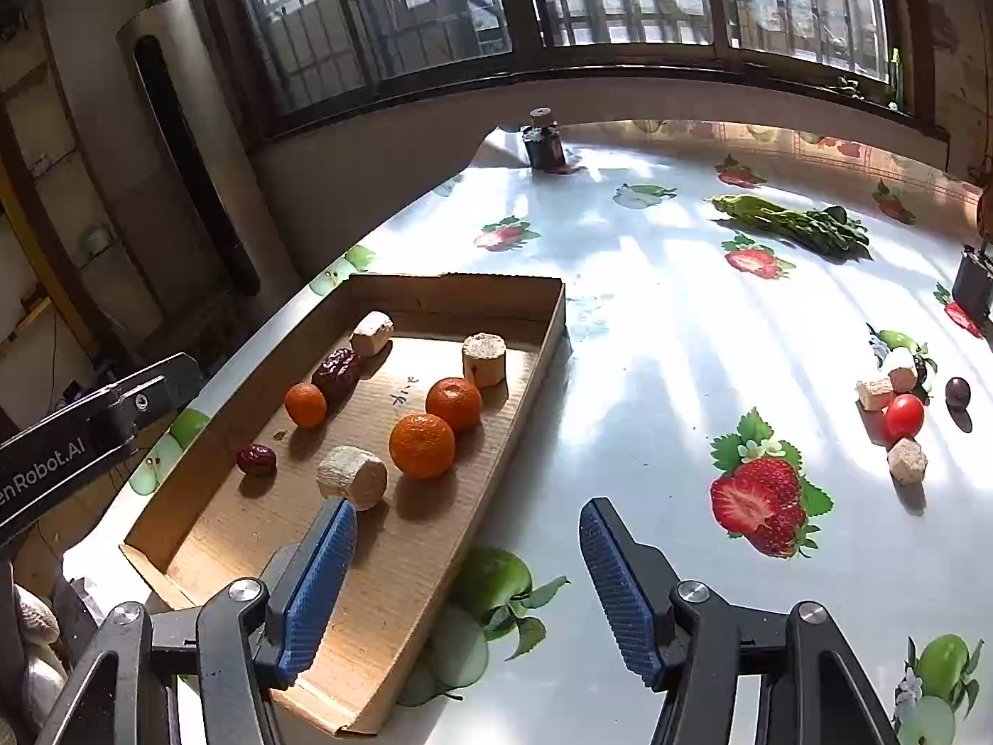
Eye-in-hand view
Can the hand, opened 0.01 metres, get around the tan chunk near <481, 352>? no
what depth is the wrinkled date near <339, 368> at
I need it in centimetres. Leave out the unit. 30.6
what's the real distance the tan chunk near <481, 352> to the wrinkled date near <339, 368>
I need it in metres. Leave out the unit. 0.106
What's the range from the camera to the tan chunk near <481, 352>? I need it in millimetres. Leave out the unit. 276
